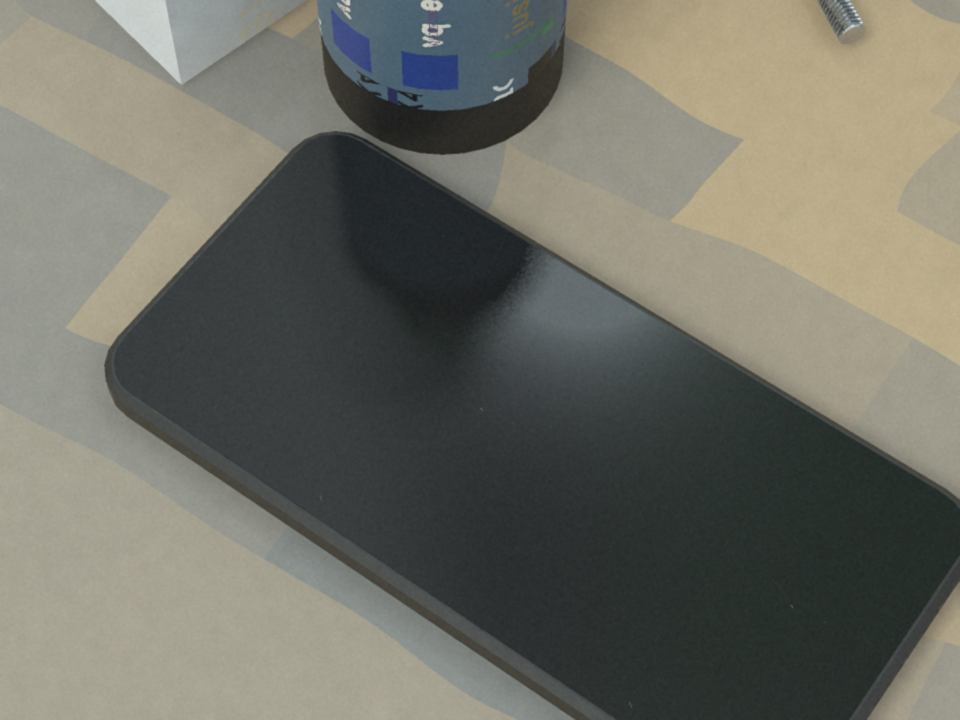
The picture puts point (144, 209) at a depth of 0.430 m.
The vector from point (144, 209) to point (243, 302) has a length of 0.035 m.
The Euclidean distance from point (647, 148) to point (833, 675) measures 0.119 m.
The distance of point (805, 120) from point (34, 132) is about 0.155 m.
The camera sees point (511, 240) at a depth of 0.416 m.
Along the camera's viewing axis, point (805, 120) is 0.440 m out.
